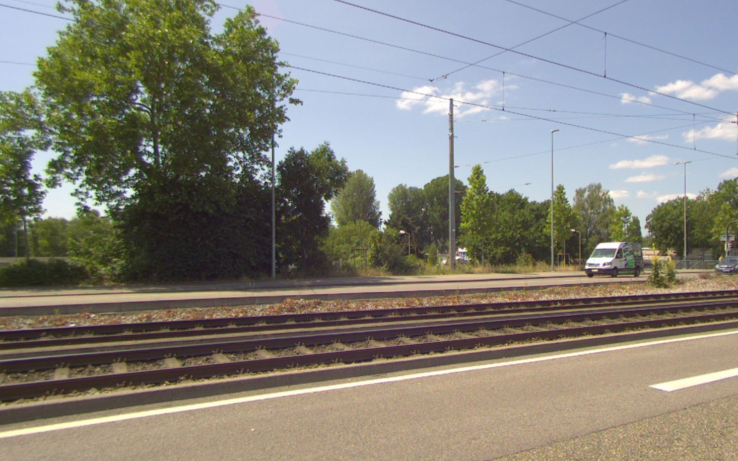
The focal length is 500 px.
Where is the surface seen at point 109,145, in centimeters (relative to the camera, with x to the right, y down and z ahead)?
(-1043, -329, 2046)

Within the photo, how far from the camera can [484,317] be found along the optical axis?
10275mm

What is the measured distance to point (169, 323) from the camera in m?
10.2

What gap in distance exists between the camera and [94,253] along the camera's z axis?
28.3 m

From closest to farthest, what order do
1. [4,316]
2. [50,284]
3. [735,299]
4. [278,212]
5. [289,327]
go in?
[289,327]
[4,316]
[735,299]
[50,284]
[278,212]

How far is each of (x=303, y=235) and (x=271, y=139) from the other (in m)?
5.62

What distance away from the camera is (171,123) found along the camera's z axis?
1003 inches

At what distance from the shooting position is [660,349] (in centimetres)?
706

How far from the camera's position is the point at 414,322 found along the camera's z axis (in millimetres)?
9969

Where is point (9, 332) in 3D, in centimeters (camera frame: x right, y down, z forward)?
(-635, 175, 895)

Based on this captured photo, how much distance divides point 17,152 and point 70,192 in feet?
8.52

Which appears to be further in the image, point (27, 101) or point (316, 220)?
point (316, 220)

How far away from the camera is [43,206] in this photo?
2331cm

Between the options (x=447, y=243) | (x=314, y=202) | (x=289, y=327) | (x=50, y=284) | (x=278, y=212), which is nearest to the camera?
(x=289, y=327)

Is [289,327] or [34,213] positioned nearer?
[289,327]

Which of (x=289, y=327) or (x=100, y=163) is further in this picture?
(x=100, y=163)

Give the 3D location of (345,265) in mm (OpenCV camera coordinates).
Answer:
(-1386, 2098, 30244)

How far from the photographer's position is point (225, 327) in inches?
367

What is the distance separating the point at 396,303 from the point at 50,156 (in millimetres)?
18164

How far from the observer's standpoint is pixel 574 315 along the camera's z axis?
1173 centimetres

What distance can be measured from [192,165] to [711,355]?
71.8ft

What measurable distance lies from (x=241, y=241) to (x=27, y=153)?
9.89 meters

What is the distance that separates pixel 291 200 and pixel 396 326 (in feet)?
66.0
